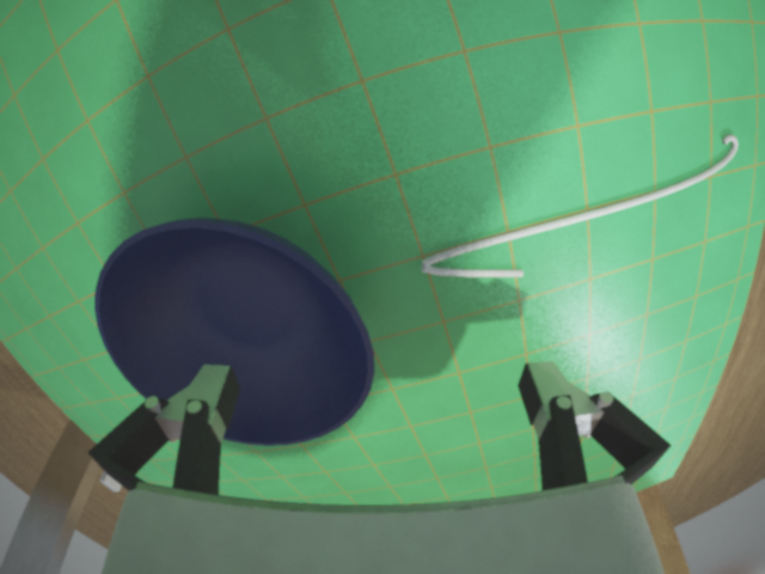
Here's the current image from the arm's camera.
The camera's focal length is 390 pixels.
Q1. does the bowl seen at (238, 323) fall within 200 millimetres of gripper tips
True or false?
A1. true

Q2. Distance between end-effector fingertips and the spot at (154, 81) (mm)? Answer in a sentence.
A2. It measures 156 millimetres.

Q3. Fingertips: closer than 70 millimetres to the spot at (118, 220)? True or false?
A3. false

